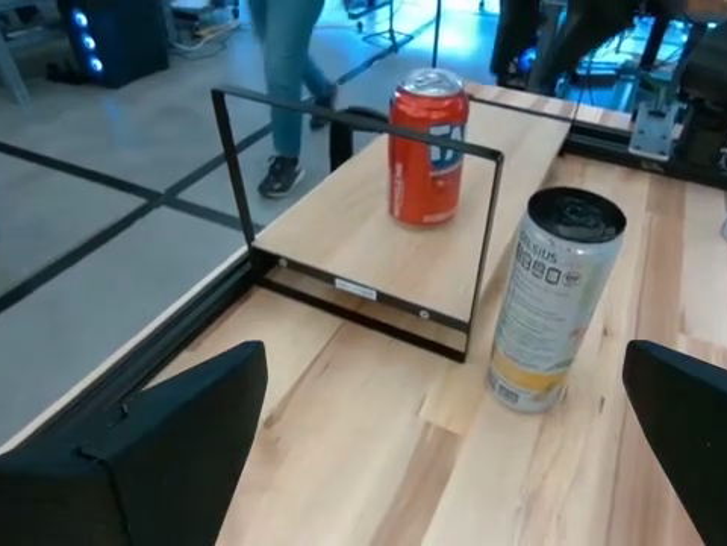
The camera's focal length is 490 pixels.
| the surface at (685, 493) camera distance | 84 mm |
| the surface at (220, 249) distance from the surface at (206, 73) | 1865 mm |
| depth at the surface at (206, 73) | 3147 mm |
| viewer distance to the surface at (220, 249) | 1768 mm |
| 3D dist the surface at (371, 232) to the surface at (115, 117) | 2622 mm |
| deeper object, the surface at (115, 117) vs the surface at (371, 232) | the surface at (115, 117) |
